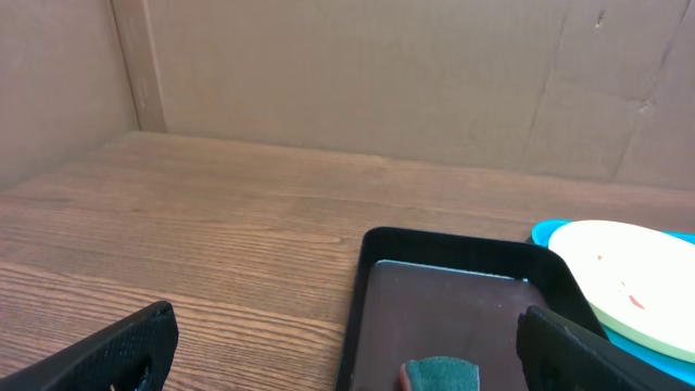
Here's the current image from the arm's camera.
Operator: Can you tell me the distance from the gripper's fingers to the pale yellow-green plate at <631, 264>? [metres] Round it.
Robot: 0.42
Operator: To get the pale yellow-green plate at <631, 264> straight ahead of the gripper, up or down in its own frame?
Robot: down
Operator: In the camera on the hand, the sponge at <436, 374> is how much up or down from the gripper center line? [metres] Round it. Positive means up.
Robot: -0.14
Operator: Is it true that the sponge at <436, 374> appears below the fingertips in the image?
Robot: yes
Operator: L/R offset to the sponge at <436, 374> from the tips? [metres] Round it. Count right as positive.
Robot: 0.06
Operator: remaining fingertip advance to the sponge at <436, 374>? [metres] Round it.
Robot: 0.09
